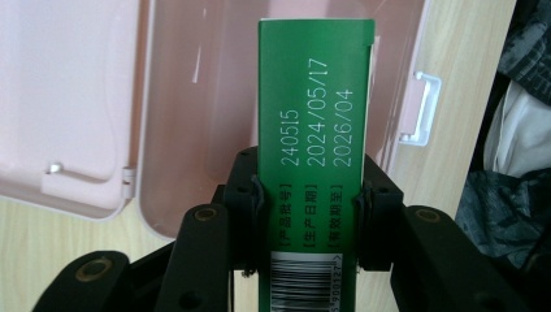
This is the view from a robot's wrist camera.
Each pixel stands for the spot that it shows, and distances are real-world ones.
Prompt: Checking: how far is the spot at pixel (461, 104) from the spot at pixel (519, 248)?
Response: roughly 20.3 cm

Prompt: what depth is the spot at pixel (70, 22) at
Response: roughly 20.3 cm

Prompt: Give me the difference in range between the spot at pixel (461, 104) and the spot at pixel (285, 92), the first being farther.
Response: roughly 21.2 cm

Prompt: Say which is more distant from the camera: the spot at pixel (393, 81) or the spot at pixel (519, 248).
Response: the spot at pixel (519, 248)

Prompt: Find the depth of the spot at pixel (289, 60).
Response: roughly 6.9 cm

